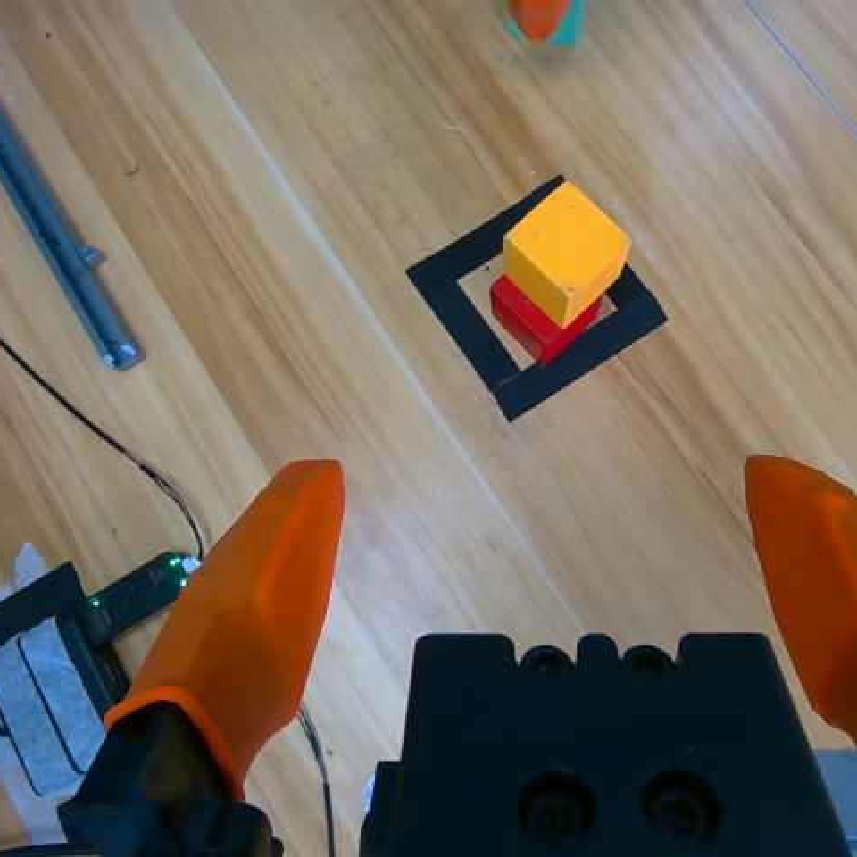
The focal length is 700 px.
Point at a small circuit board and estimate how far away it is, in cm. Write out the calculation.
Position in the image: (116, 599)
Edge pixels: (128, 573), (152, 615)
Apparent span = √((152 − 128)² + (615 − 573)²) = 48 px
True span ≈ 2.5 cm
Depth = focal length × true span / apparent span = 700 × 2.5 / 48 = 36.5 cm
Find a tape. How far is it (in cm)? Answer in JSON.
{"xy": [477, 347], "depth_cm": 37.4}
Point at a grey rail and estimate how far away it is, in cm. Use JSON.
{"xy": [36, 199], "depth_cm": 37.4}
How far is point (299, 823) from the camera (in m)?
0.335
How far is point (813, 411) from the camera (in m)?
0.368
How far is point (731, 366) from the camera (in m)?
0.372
